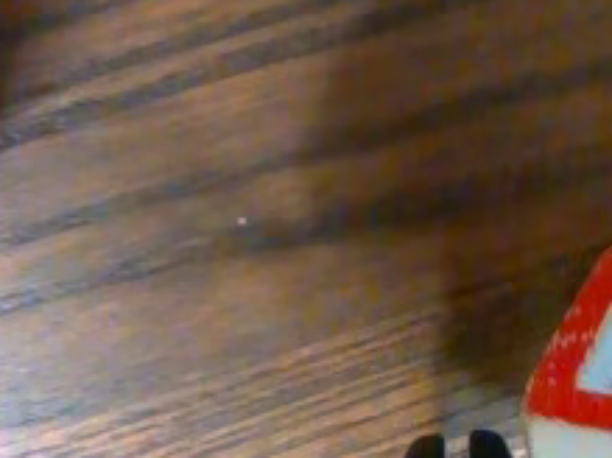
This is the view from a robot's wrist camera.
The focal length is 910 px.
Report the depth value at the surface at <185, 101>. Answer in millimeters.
83 mm
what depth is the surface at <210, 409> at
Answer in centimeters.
9.7 cm
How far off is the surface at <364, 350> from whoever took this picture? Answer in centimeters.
9.6 cm
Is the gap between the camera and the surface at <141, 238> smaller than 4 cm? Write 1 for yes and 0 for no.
0
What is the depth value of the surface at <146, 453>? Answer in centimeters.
9.8 cm
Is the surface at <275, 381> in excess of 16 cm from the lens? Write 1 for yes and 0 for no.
0
